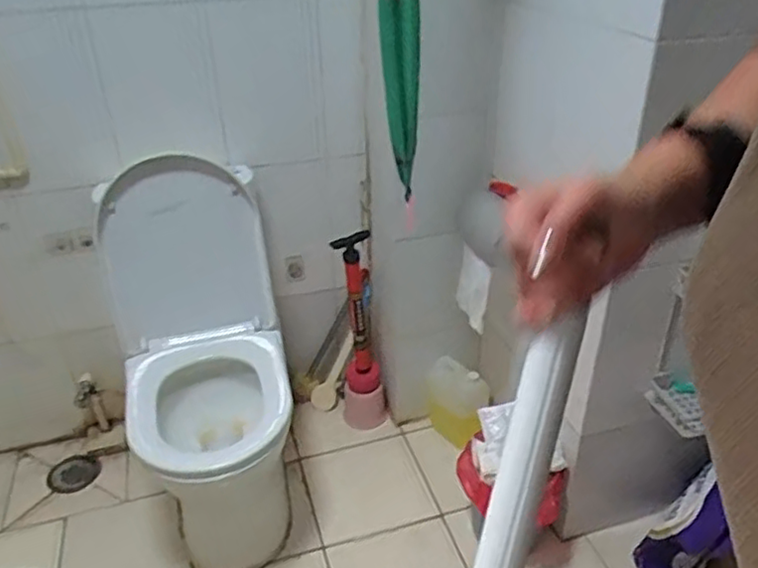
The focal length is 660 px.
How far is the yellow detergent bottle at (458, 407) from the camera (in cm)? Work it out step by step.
Opposite edges: (456, 361), (457, 449)
Real size ≈ 23.9 cm
Size in the image = sqrt((457 - 456)^2 + (449 - 361)^2) = 88 px
Distance = focal length * real size / size in the image = 660 * 23.9 / 88 = 179.2 cm
